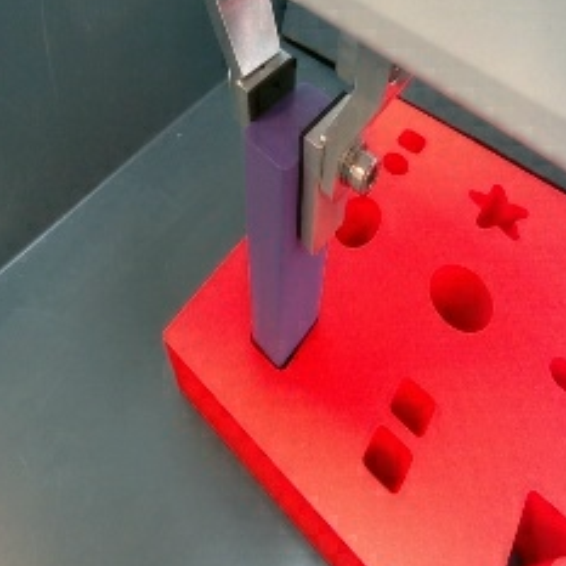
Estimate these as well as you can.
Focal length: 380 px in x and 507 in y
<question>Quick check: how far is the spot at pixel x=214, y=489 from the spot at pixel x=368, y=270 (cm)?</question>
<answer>12.8 cm</answer>
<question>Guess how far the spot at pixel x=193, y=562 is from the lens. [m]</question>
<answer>0.195 m</answer>
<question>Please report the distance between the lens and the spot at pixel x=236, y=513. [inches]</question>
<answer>8.1 in</answer>
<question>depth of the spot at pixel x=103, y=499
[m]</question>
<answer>0.206 m</answer>
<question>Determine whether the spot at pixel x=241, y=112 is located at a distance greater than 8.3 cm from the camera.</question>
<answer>yep</answer>
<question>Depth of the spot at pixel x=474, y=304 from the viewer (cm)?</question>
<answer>22.9 cm</answer>
